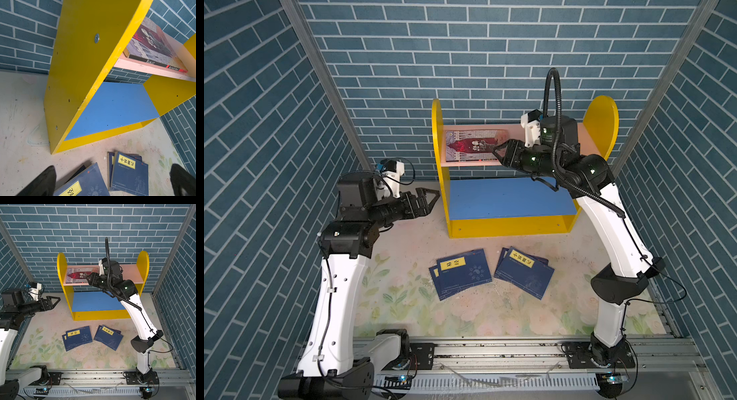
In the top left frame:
Which way should the end effector shift to line up with the grey-and-red book near (x=150, y=44), left or right?
right

In the wrist camera's image, what's the vertical gap between the grey-and-red book near (x=150, y=44) and the gripper's pointing direction? Use cm. Roughly is fine.
up: 8 centimetres

Is the grey-and-red book near (x=150, y=44) beyond where the jaws end up after a 30 centimetres advance along their pointing direction? True or false?
false

